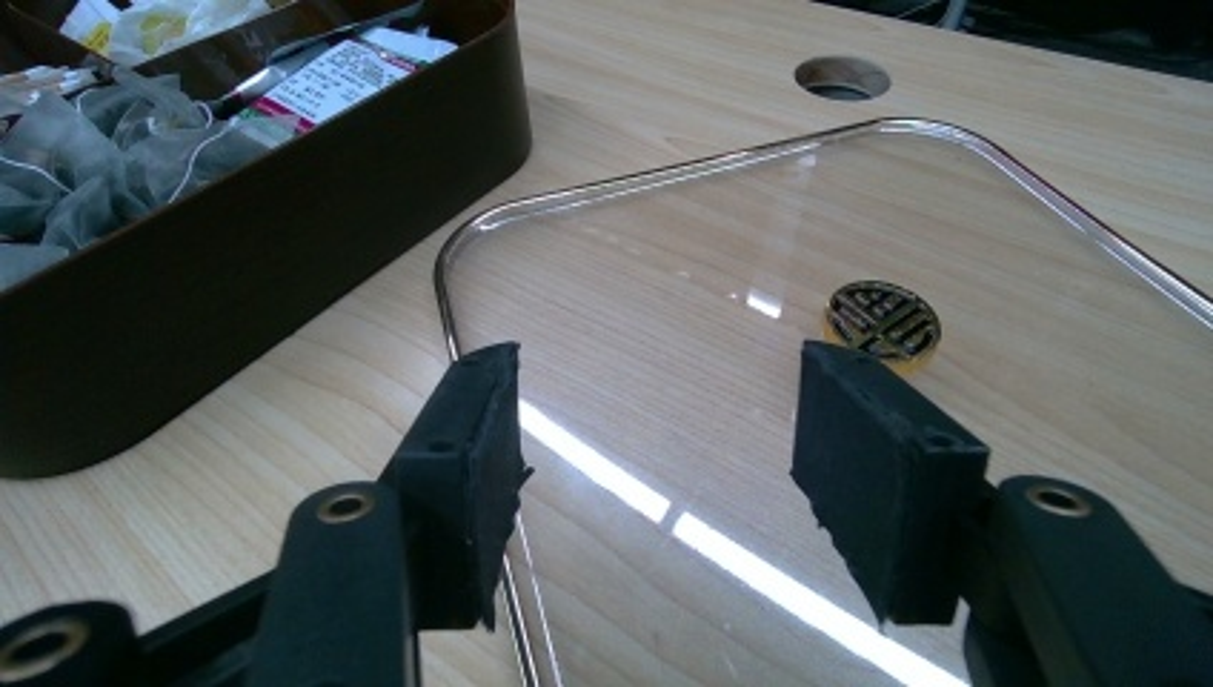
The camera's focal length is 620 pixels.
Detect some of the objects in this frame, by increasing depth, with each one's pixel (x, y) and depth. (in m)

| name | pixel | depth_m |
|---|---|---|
| dark brown box | [101, 347] | 0.176 |
| round black gold button | [888, 322] | 0.181 |
| tea bag | [98, 207] | 0.199 |
| tea bag | [170, 164] | 0.206 |
| tea bag | [52, 135] | 0.209 |
| clear plastic tray | [662, 319] | 0.225 |
| tea bag | [133, 95] | 0.227 |

